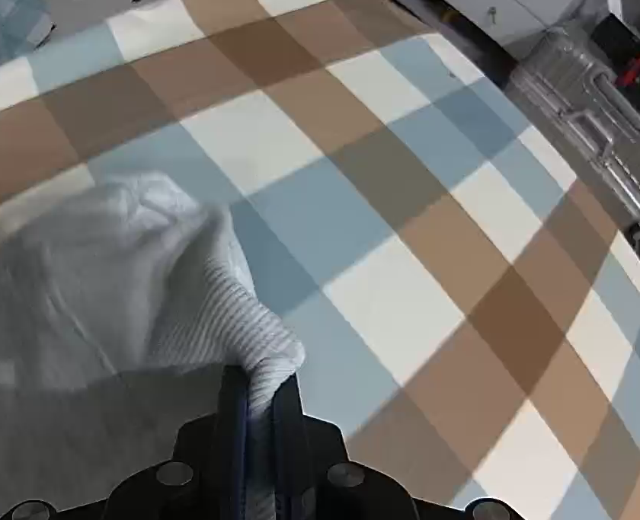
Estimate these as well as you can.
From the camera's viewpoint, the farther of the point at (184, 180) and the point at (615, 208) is the point at (615, 208).
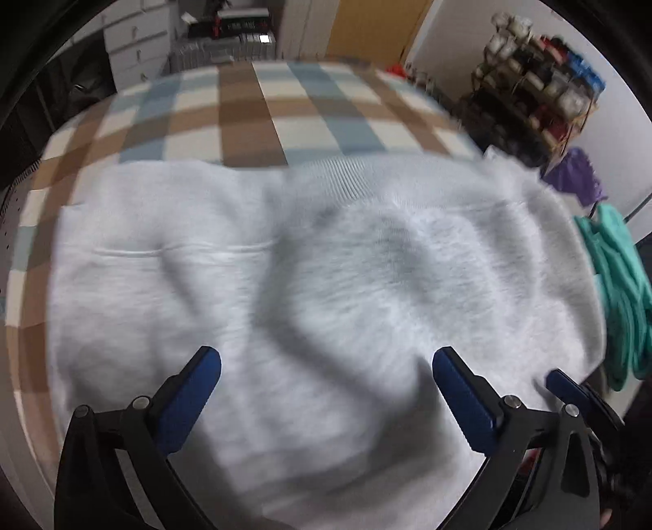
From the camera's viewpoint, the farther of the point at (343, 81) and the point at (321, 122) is the point at (343, 81).
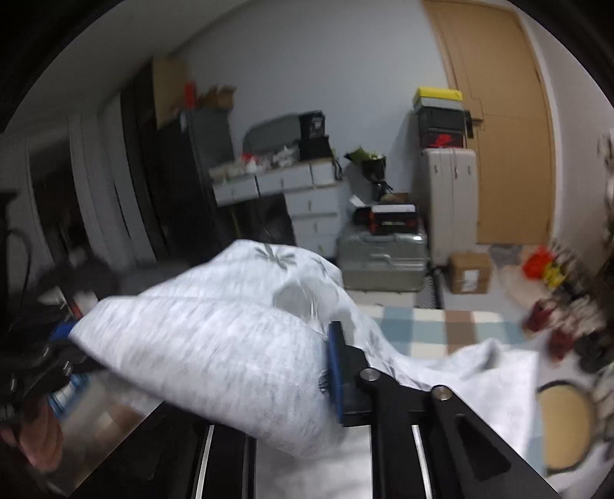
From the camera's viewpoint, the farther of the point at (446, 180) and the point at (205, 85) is the point at (205, 85).
